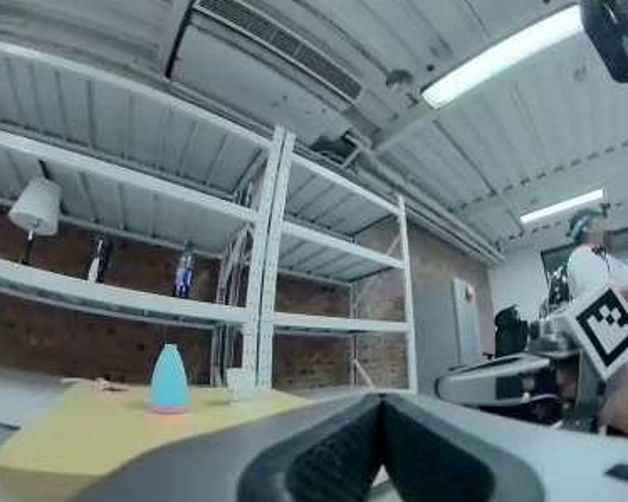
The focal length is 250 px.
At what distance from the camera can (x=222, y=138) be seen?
1262mm

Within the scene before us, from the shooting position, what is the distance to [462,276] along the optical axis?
135.81 inches

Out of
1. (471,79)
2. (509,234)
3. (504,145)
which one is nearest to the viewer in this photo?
(471,79)

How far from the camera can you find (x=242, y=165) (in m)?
1.453

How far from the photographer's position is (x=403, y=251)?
1662mm

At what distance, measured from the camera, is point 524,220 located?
262.4cm

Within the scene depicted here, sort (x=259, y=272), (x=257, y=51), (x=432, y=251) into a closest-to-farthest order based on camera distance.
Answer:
(x=259, y=272), (x=257, y=51), (x=432, y=251)

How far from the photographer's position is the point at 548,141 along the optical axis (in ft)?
6.064

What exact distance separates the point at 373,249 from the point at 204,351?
5.695ft

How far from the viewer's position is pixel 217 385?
1.269 m

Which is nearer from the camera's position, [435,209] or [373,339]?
[373,339]

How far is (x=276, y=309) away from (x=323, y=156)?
133.2 centimetres

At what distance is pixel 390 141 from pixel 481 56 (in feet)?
3.552

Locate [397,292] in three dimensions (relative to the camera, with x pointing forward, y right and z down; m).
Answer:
(2.469, 0.837, 0.430)

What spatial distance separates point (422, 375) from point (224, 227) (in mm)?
2108

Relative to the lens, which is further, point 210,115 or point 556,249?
point 556,249

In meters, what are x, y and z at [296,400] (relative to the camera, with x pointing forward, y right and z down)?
(0.662, -0.066, 0.416)

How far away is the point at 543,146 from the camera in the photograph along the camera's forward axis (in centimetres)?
192.3

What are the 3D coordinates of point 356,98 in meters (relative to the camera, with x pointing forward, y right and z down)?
(1.727, 0.264, -1.130)

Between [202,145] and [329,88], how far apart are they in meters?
0.953

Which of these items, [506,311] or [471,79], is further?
[506,311]

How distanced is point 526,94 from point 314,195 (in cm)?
201.9

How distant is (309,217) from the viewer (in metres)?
1.961
